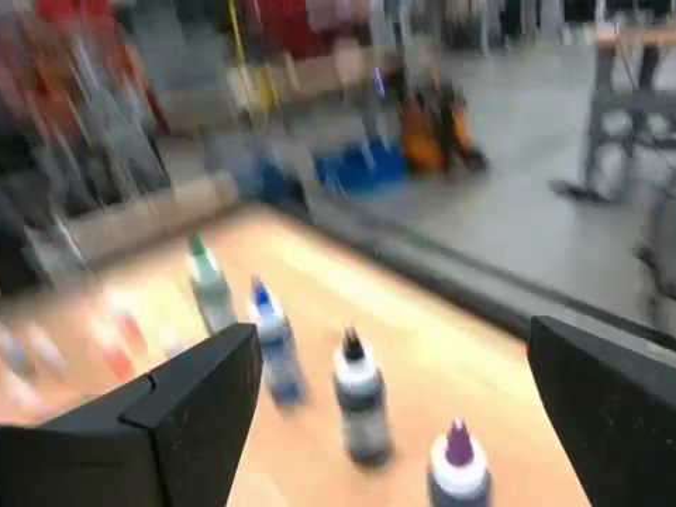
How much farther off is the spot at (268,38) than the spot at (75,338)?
About 2.25 metres.
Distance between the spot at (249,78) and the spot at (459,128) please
About 1.28 metres.
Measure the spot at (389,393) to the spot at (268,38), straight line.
About 2.81 metres.
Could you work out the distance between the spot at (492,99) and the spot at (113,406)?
About 4.64 metres.
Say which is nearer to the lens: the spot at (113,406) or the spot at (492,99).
The spot at (113,406).
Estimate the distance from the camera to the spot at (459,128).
About 2.78 metres.
